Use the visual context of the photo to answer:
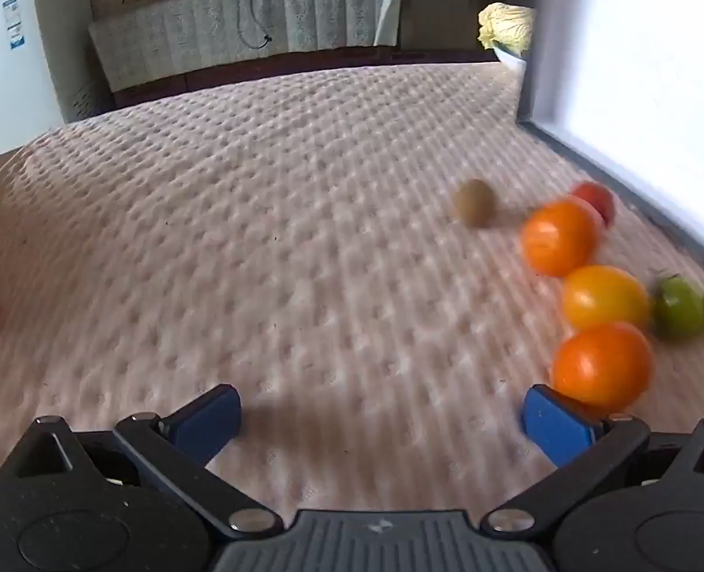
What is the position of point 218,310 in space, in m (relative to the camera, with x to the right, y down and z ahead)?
(-0.062, 0.011, 0.198)

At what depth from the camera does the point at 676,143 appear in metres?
0.207

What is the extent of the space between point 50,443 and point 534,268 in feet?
0.678

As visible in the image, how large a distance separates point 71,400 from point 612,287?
236 mm

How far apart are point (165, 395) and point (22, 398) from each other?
3.26 inches

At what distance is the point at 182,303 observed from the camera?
0.665 feet

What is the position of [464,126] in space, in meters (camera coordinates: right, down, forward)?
(0.090, -0.131, 0.333)

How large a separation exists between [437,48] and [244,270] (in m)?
2.134

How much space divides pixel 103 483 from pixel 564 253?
0.632 ft

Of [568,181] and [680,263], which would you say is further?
[568,181]

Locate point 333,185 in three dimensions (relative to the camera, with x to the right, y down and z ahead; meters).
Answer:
(-0.012, -0.064, 0.273)

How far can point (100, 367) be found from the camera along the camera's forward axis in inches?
6.90

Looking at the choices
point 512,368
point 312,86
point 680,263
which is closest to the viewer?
point 512,368

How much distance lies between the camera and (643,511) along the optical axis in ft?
0.169

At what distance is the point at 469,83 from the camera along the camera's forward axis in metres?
0.409

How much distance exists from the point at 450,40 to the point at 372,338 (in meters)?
2.187

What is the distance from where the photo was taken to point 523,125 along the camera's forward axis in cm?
32.3

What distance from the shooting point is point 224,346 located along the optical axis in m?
0.183

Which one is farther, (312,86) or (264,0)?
(264,0)

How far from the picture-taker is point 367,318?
191 mm

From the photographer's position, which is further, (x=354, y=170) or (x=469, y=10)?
(x=469, y=10)

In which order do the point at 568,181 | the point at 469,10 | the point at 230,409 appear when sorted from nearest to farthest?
the point at 230,409
the point at 568,181
the point at 469,10

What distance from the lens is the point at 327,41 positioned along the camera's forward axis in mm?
1518
